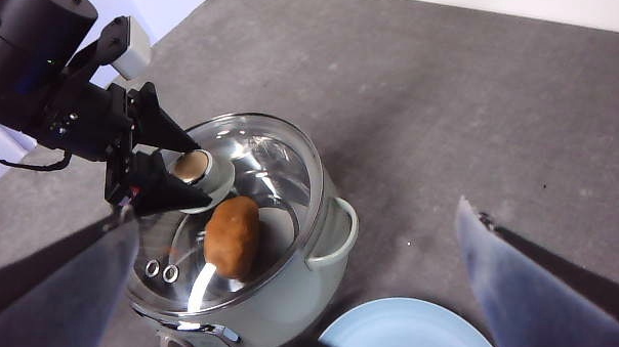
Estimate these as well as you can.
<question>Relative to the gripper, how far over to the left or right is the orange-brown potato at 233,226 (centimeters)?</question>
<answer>Left: 7.2 centimeters.</answer>
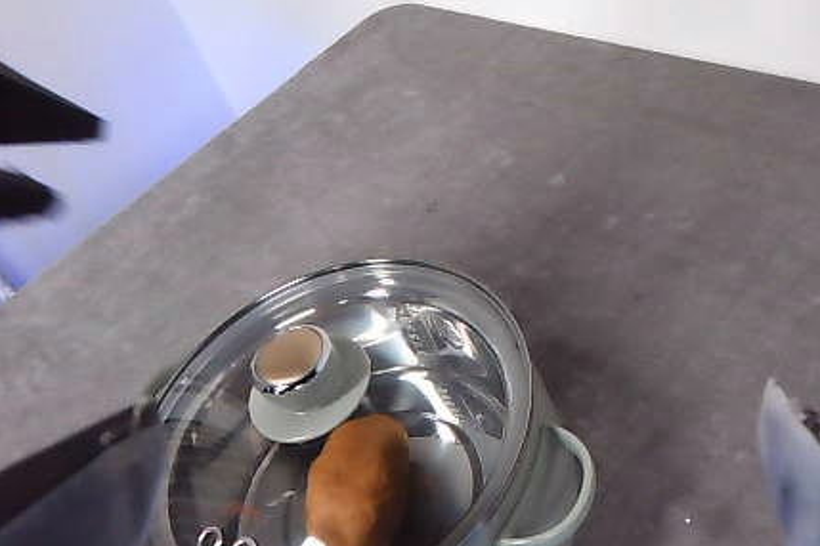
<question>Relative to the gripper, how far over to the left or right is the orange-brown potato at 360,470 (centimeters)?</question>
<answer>Left: 6.2 centimeters.</answer>
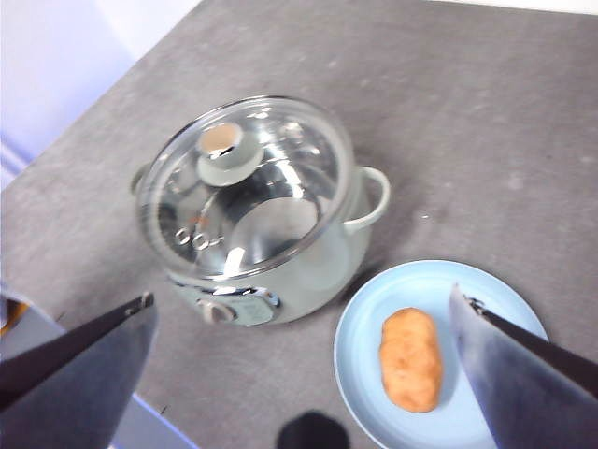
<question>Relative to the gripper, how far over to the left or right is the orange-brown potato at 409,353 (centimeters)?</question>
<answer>Right: 9.4 centimeters.</answer>
